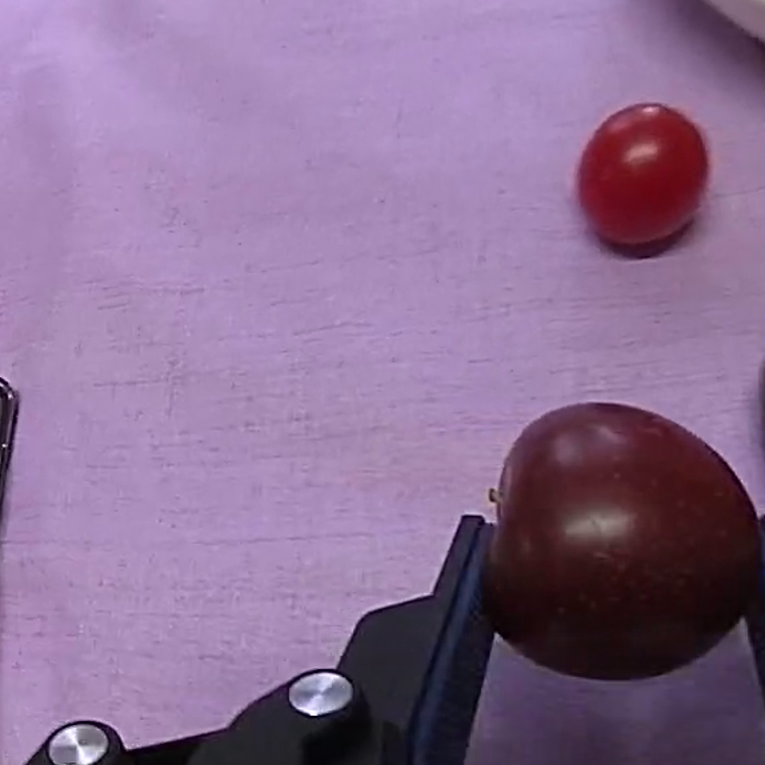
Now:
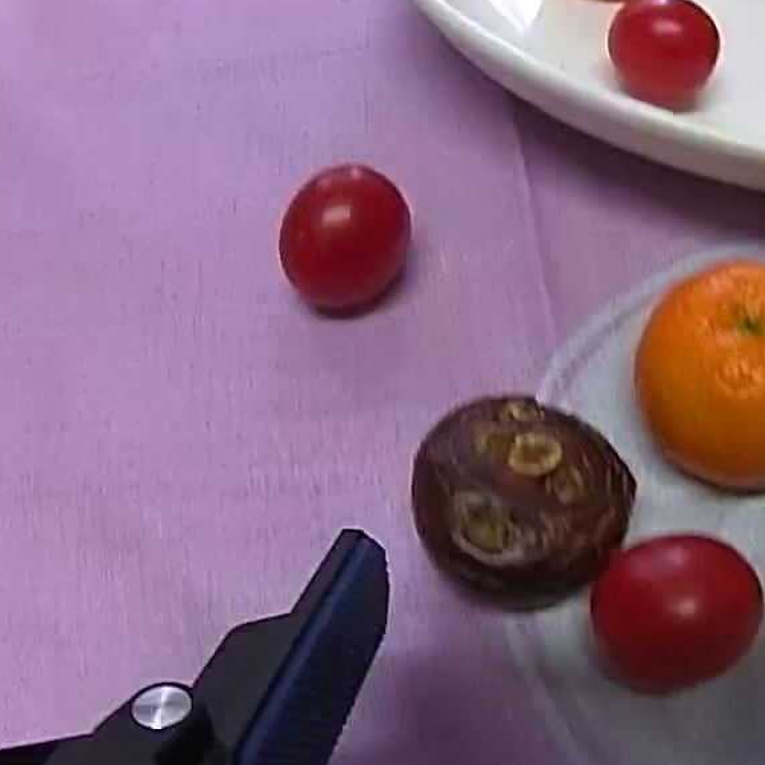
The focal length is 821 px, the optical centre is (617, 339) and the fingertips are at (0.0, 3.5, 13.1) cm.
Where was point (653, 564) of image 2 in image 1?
out of view
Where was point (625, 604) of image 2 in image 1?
out of view
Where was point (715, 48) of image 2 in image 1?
out of view
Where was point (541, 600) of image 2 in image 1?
out of view
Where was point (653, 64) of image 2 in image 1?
out of view
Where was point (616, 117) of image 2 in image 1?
out of view
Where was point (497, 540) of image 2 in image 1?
out of view
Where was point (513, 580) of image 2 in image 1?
out of view
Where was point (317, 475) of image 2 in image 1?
[641, 404]
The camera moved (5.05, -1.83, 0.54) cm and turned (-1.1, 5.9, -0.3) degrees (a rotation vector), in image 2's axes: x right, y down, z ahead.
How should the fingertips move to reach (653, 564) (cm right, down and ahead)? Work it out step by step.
In image 1: out of view, so can't triangulate
Depth ≈ 13.6 cm
Right of the camera = (x - centre x) * depth / focal length = (653 - 617) * 13.6 / 821 = 0.6 cm
Down from the camera = (y - centre y) * depth / focal length = (564 - 339) * 13.6 / 821 = 3.7 cm
From the fingertips = (right, down, depth) - fingertips = (0.6, 3.7, 13.6) - (0.0, 3.5, 13.1) = (0.6, 0.2, 0.5) cm
Would closing now pinch that exact spot? yes
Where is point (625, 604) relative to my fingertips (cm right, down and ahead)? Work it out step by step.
In image 1: out of view, so can't triangulate
Depth ≈ 13.3 cm
Right of the camera ≈ 0.1 cm
Down from the camera ≈ 4.5 cm
From the fingertips = (right, down, depth) - fingertips = (0.1, 4.5, 13.3) - (0.0, 3.5, 13.1) = (0.1, 1.0, 0.2) cm
Would closing now pinch that exact spot? maybe
